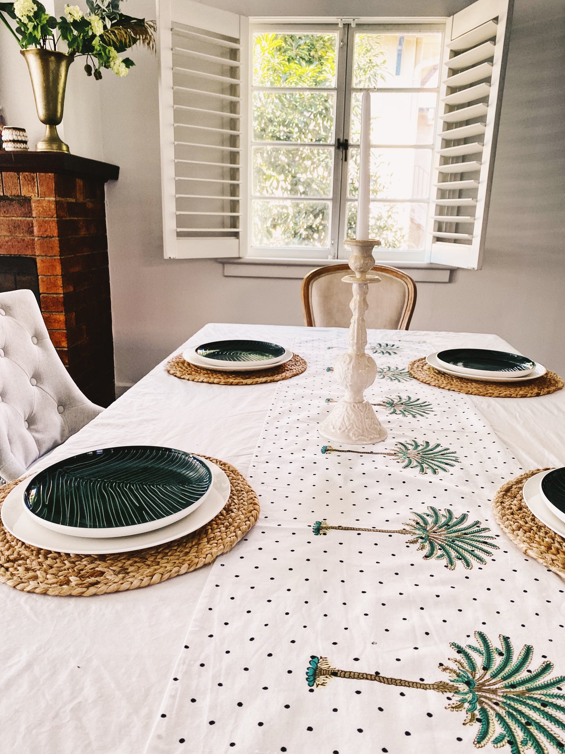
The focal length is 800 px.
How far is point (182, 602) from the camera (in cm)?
104.6
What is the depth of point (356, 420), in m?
1.512
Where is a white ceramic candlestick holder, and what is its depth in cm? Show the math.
Position in the image: (356, 361)
Edges: (351, 444), (363, 240)
Size in the image = √((363 - 351)² + (444 - 240)²) = 204 px
True size ≈ 38.0 cm
Distance = focal length × true size / size in the image = 800 × 38.0 / 204 = 149.0 cm
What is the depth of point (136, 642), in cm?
98.6
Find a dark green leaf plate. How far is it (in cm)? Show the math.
Position in the image: (118, 490)
Edges: (23, 502), (210, 479)
Size in the image = √((210 - 23)² + (502 - 479)²) = 188 px
True size ≈ 28.5 cm
Distance = focal length × true size / size in the image = 800 × 28.5 / 188 = 121.3 cm
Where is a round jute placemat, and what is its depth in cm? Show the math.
Position in the image: (236, 376)
Edges: (166, 370), (305, 370)
Size in the image = 305 - 166 = 139 px
True size ≈ 33.0 cm
Distance = focal length × true size / size in the image = 800 × 33.0 / 139 = 189.9 cm
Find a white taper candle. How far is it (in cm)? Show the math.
Position in the image: (365, 171)
Edges: (363, 239), (366, 91)
Size in the image = √((366 - 363)² + (239 - 91)²) = 148 px
True size ≈ 25.6 cm
Distance = focal length × true size / size in the image = 800 × 25.6 / 148 = 138.4 cm
